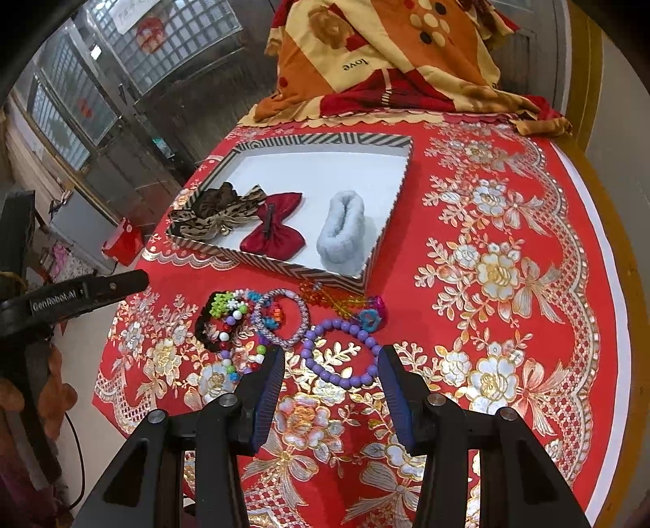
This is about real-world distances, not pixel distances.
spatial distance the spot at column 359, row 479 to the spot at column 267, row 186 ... 39 centimeters.
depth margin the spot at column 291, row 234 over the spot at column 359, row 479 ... 12 centimeters.
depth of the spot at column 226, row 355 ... 24 centimeters.
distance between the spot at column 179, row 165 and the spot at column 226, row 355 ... 132 centimeters.
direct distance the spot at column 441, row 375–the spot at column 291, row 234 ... 21 centimeters.
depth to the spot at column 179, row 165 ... 107 centimeters.
